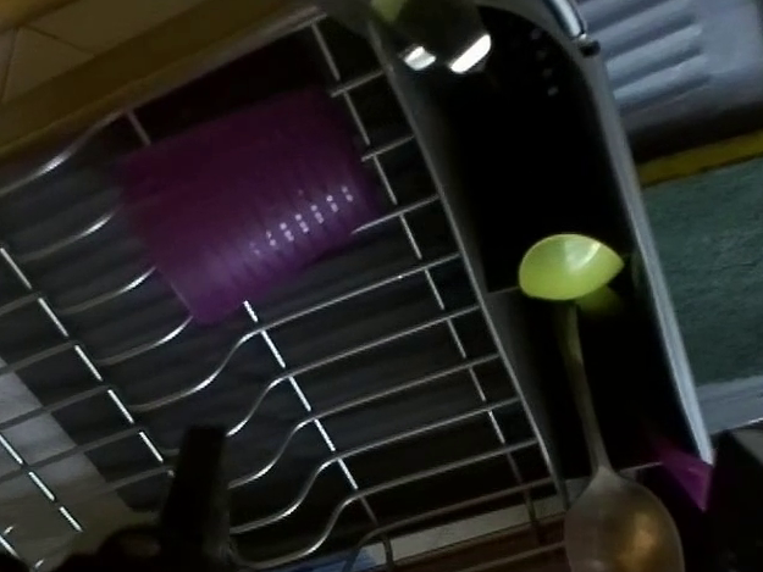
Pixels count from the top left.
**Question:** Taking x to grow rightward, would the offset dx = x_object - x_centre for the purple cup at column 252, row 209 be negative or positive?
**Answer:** negative

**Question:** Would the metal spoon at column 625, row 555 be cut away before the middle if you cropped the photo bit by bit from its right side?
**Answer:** yes

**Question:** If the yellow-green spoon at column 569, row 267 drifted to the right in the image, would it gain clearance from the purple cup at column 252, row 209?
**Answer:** yes

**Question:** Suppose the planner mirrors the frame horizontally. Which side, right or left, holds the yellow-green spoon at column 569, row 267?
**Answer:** left

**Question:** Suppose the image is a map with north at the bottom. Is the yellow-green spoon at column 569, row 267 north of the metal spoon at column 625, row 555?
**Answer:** no

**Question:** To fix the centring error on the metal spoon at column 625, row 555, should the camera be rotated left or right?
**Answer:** right

